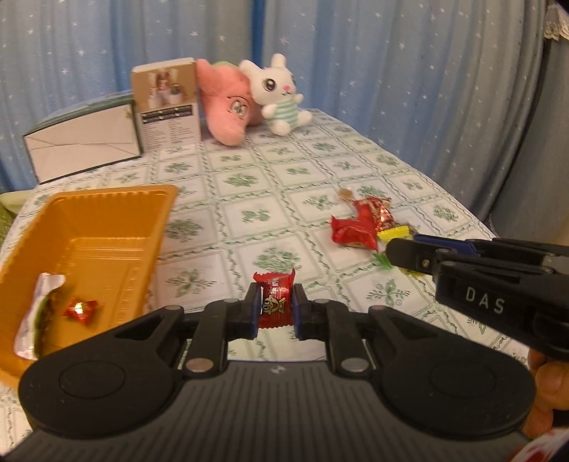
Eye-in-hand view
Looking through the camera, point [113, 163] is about 478 mm away.
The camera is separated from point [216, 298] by 265 mm.
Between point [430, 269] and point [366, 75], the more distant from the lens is point [366, 75].
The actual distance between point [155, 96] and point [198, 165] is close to 183 mm.
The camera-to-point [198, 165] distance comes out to 467 mm.
